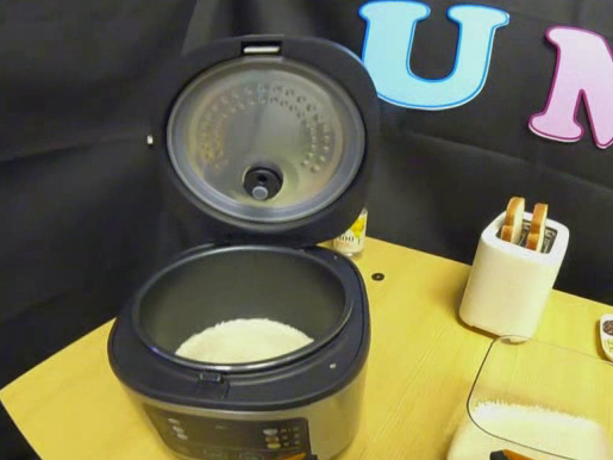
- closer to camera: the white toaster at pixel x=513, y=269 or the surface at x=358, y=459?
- the surface at x=358, y=459
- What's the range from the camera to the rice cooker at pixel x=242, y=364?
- 25.1 centimeters
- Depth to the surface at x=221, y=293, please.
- 42.2 centimeters
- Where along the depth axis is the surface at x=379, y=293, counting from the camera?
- 61.9 centimeters
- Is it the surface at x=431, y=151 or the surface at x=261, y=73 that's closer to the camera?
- the surface at x=261, y=73
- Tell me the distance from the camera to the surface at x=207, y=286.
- 41.0 centimeters
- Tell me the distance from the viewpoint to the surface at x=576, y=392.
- 36.2 centimeters
